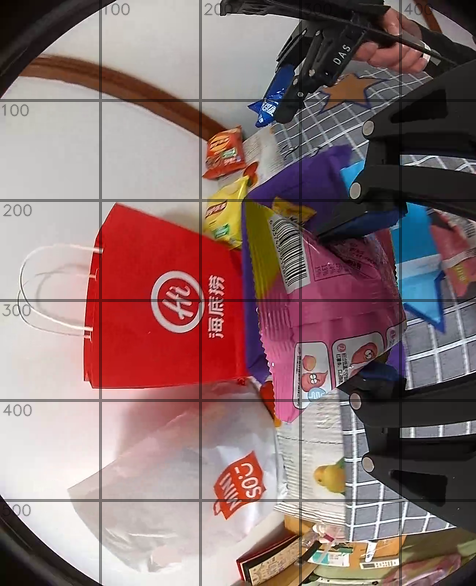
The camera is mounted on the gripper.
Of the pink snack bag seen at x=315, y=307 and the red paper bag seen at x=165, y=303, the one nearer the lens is the pink snack bag.
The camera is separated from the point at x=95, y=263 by 28.4 cm.
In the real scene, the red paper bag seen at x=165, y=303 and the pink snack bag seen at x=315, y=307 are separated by 23.5 cm, point to point.
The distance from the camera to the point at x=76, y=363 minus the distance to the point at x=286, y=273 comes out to 14.3 cm.
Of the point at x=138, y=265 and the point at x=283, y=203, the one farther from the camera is the point at x=283, y=203.
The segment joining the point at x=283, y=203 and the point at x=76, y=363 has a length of 38.8 cm.
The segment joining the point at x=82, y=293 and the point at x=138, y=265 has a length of 12.6 cm.
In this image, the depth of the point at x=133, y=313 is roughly 23.7 cm.
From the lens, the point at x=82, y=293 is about 27.0 cm away.
